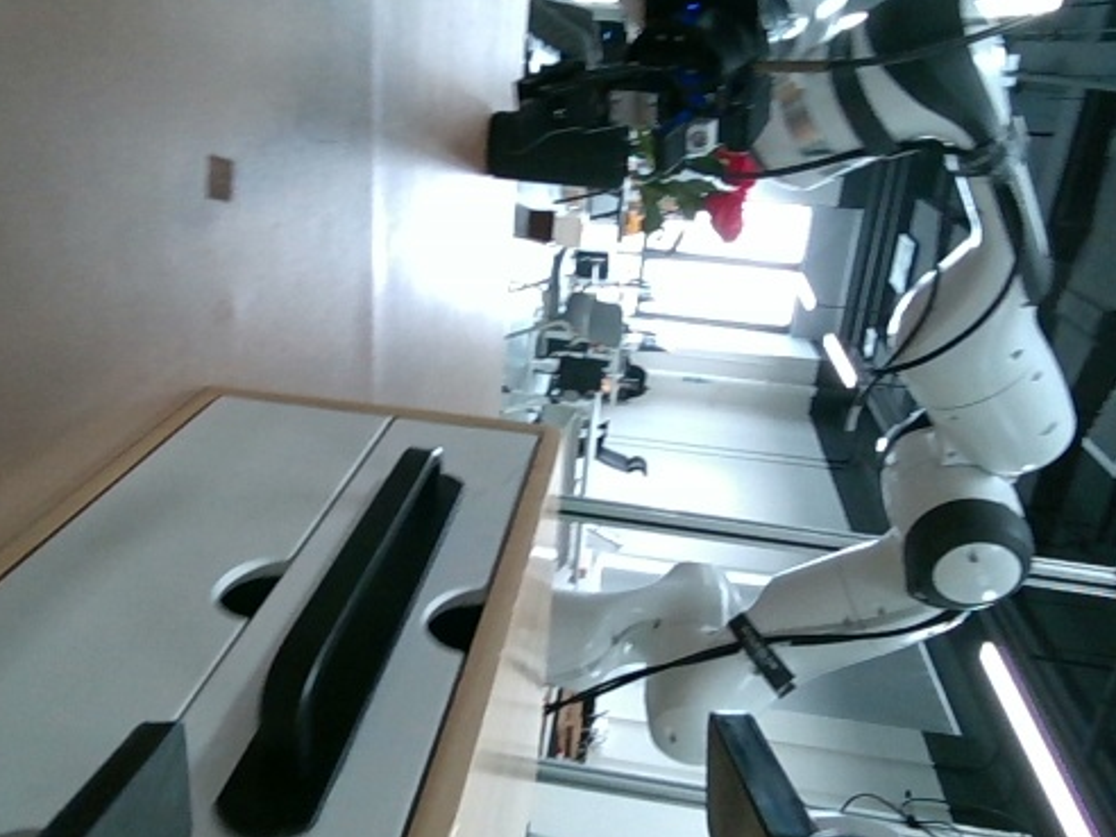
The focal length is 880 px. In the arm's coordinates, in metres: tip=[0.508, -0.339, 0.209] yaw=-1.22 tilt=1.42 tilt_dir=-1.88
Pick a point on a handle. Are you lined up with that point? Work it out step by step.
Handle: at (345, 640)
Going straight down, the gripper lands: left of the image
Offset right in the image ≈ 0.077 m
Offset up in the image ≈ -0.103 m
Image right, in the arm's axes = (cos(yaw), sin(yaw)) = (cos(-1.22), sin(-1.22)) = (0.344, -0.939)
Image up, in the arm's axes = (-sin(yaw), cos(yaw)) = (0.939, 0.344)
Move = offset right × image right + offset up × image up = 0.077 × (0.344, -0.939) + (-0.103) × (0.939, 0.344) = (-0.070, -0.108) m
Goal = tip + move = (0.508, -0.339) + (-0.070, -0.108) = (0.438, -0.447) m
Length of the move = √((-0.070)² + (-0.108)²) = 0.129 m
Lined up (within 0.02 m)? 0.129 ≥ 0.02, so no
